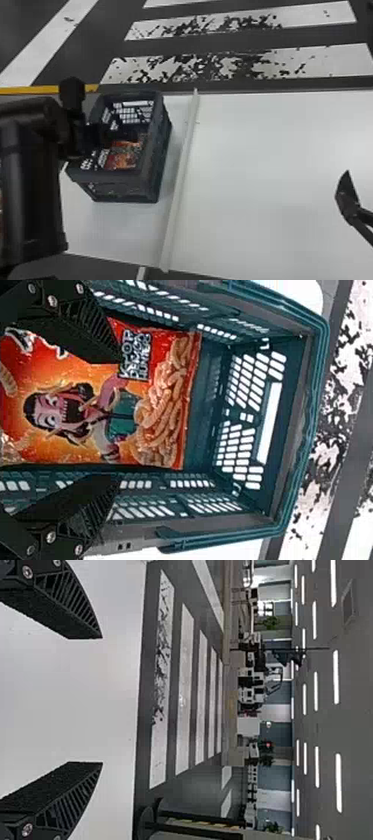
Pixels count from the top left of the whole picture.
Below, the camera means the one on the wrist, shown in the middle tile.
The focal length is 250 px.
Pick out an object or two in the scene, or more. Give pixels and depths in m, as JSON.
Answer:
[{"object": "orange-red snack bag", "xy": [96, 405], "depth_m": 0.267}, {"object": "teal crate", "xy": [304, 425], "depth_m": 0.225}]

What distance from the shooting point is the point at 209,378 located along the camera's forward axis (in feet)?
1.17

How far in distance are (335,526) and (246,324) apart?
206.4cm

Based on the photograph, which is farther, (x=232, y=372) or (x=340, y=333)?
(x=340, y=333)

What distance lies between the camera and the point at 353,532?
189.6cm

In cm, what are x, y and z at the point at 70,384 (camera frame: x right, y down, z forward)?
(-11.2, -3.5, 25.6)

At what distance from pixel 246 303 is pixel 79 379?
173 millimetres

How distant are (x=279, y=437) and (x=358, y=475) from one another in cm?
199.6

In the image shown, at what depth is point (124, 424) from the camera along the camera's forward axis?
281 millimetres

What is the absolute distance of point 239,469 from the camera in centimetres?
30.7

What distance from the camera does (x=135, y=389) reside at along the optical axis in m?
0.28

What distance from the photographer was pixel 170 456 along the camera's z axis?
0.32 m

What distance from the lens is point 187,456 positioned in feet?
1.17

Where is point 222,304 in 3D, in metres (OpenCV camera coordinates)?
(0.030, -0.095, 0.206)

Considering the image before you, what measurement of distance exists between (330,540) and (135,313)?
2142 mm

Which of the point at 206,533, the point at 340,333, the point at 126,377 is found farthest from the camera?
the point at 340,333

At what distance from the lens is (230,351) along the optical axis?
0.35 m

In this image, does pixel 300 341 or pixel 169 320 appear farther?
pixel 169 320
